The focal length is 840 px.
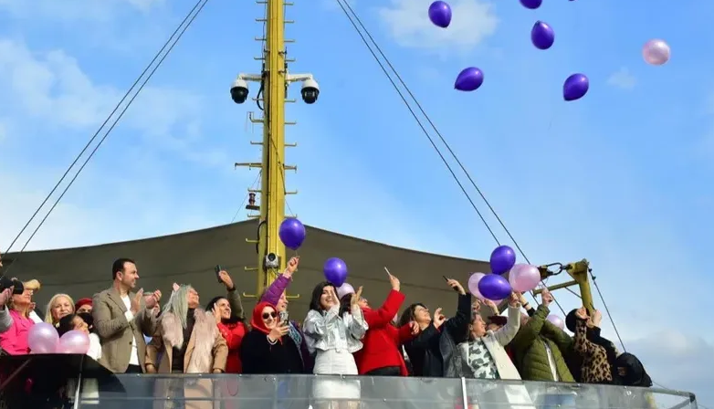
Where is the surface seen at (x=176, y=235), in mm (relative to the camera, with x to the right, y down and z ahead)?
(-2744, 480, 12691)

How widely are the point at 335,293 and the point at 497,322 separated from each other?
1.83 metres

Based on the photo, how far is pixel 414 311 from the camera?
791 cm

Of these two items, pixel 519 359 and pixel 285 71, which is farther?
pixel 285 71

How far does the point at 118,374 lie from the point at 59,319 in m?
1.23

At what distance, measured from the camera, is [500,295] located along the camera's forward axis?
26.1 ft

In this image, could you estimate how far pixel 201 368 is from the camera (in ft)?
22.6

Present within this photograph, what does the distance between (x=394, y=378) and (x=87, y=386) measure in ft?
7.78

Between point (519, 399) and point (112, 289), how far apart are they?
3.50m

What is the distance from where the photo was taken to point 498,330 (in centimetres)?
781

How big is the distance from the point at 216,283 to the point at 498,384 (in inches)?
305

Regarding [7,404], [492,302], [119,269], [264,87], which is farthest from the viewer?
[264,87]

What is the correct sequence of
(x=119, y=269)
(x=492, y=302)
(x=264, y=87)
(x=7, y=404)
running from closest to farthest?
(x=7, y=404)
(x=119, y=269)
(x=492, y=302)
(x=264, y=87)

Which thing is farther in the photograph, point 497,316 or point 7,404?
point 497,316

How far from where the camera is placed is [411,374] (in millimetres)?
7817

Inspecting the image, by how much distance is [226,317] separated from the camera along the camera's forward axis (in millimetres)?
7473

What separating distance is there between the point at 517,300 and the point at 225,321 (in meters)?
2.72

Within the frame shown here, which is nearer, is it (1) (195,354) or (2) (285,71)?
(1) (195,354)

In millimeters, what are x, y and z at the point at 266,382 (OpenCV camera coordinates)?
(-698, 1371, 6412)

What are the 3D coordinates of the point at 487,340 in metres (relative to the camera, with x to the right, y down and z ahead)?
(1.18, 1.24, 7.68)

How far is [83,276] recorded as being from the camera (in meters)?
13.3

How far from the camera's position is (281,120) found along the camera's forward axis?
42.4ft

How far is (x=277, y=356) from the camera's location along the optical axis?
6832 millimetres
